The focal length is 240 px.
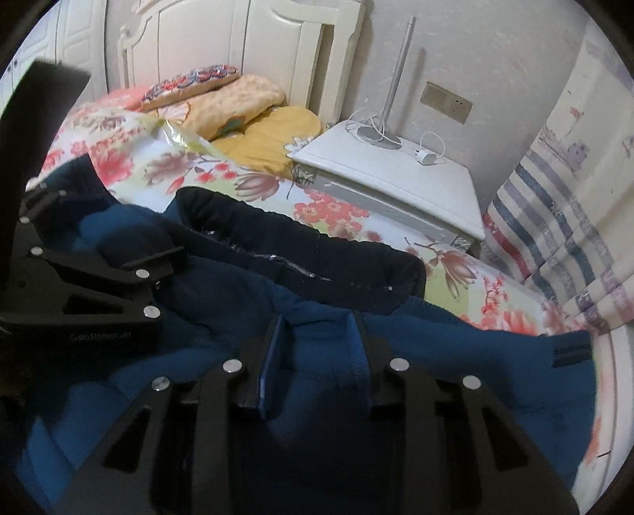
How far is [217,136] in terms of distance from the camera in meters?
0.598

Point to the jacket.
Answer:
(455, 356)

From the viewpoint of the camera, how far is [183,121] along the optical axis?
51.4 centimetres

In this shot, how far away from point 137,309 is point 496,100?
975 millimetres

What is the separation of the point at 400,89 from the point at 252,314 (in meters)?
0.865

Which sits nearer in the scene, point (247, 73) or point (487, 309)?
point (487, 309)

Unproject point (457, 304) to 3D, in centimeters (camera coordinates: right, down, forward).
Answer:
(11.7, 3.6, 18.1)

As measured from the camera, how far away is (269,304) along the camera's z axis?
0.412 ft

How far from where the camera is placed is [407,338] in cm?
11.4

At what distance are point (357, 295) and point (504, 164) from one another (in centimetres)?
92.0

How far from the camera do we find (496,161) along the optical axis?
668mm

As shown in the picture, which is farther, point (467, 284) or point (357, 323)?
point (467, 284)

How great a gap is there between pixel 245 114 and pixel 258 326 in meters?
0.715

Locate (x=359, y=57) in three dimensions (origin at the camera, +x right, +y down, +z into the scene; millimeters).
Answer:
(139, -691, 612)

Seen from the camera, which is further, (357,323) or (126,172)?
(126,172)

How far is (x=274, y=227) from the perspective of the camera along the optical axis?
0.525 feet

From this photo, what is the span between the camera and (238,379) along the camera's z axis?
0.227 ft

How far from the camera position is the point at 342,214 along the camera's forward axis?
212 millimetres
